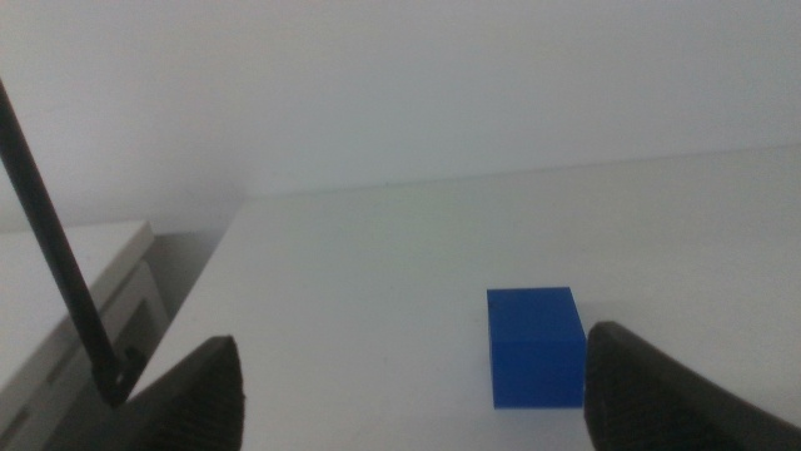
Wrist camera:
[request] How far am I from the blue cube, measured at the fingertips? Roughly is fine. Use a full sentence.
[reply] From the end effector fingertips to the blue cube it is 8 inches.
[request] Sideways move to line up with the thin dark rod, please. Roughly is fine. Use a full sentence.
[reply] Laterally, the thin dark rod lies away from the gripper tips by 10 inches to the left.
[request] What is the projected distance from the fingertips to the thin dark rod along the approach direction? Roughly is fine. Use a full sentence.
[reply] Moving straight along its axis, the tool tip reaches the level of the thin dark rod after 12 inches.
